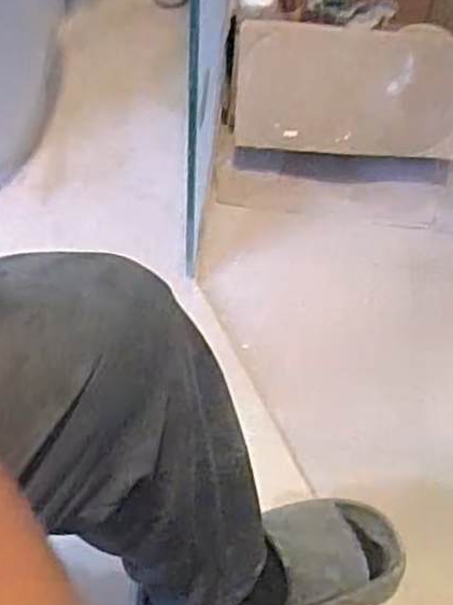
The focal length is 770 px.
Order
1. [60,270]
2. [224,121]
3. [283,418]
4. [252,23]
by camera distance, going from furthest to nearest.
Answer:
[224,121] > [252,23] > [283,418] > [60,270]

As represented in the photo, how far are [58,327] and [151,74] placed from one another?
1107 mm

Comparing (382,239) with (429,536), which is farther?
(382,239)

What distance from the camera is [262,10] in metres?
1.12

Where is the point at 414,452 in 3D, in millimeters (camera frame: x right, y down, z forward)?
(235, 189, 956)

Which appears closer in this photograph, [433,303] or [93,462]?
[93,462]

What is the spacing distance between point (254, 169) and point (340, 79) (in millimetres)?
188

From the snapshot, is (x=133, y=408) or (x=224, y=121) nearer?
(x=133, y=408)

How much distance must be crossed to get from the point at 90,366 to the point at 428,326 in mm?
781

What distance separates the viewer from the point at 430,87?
113.5 cm

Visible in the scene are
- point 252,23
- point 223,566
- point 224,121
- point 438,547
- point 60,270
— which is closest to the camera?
point 60,270

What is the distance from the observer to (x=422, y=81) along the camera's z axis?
1.14 metres

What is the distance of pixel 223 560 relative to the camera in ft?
2.06

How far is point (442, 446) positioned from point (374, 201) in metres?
0.41

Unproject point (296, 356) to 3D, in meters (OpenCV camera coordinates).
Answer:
(0.097, 0.077, 1.068)

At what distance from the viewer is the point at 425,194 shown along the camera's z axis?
119.1cm

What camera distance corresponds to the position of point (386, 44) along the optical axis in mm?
1115

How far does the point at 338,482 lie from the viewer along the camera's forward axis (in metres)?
0.93

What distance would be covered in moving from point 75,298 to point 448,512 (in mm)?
663

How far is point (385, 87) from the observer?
1153 mm

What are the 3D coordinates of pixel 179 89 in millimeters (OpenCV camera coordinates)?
(-83, -369, 1361)

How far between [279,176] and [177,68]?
1.009 feet

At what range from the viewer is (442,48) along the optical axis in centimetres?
110.7
